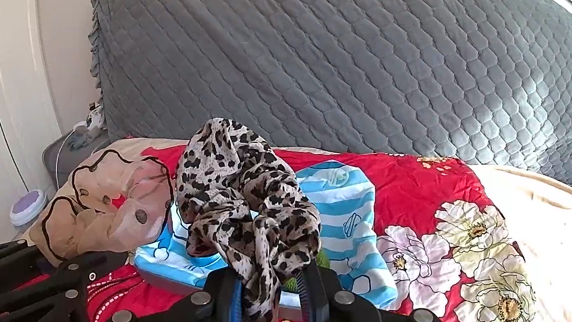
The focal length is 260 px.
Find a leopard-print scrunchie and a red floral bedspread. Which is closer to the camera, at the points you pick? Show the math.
Leopard-print scrunchie: at (242, 207), depth ~ 11.3 cm
Red floral bedspread: at (425, 190), depth ~ 41.3 cm
Compare the depths: 11.3 < 41.3
Answer: leopard-print scrunchie
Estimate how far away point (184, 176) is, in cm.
13.4
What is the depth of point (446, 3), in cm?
40.8
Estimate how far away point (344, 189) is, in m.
0.390
